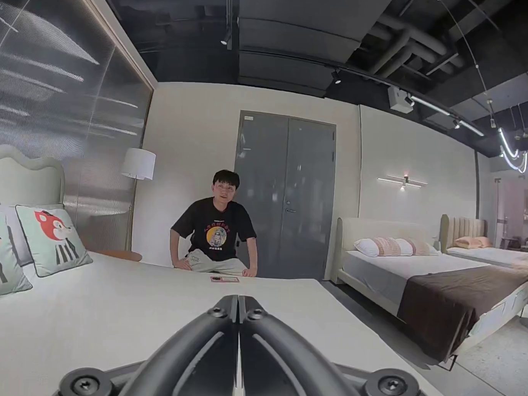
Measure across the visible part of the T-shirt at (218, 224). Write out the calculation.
Real size ≈ 54.3 cm
Edges: (191, 251), (240, 204)
Size in the image = √((240 - 191)² + (251 - 204)²) = 68 px
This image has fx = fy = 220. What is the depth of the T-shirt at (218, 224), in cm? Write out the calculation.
Distance from the camera = focal length · real size / size in the image = 220 · 54.3 / 68 = 175.7 cm
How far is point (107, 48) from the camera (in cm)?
159.0
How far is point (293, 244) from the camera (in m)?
2.943
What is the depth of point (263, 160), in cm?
294.7
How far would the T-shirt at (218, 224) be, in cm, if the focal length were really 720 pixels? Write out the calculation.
Distance from the camera = focal length · real size / size in the image = 720 · 54.3 / 68 = 574.9 cm
